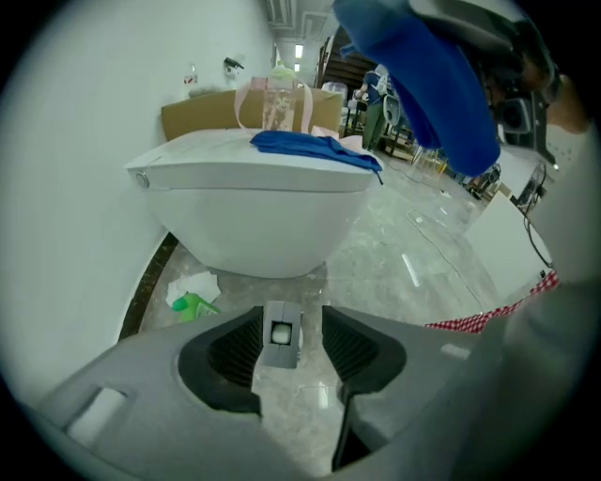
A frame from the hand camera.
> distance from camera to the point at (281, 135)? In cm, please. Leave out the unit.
29.1
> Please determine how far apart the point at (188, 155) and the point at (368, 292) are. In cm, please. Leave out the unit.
76.4
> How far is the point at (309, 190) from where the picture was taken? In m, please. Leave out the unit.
0.252
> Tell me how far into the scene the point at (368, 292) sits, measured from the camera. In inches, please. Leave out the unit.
22.3
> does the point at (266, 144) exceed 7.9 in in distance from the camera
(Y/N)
Y
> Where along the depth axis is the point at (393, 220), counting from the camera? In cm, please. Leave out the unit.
92.5
